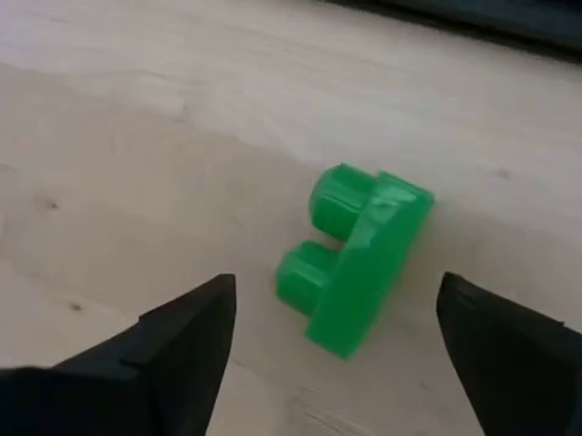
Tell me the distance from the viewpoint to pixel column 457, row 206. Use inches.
6.0 in
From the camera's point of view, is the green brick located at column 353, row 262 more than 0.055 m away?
yes
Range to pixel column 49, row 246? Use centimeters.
20.4 cm
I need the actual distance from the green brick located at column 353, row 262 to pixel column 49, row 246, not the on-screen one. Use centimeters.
16.1 cm
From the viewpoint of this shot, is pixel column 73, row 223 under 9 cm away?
no
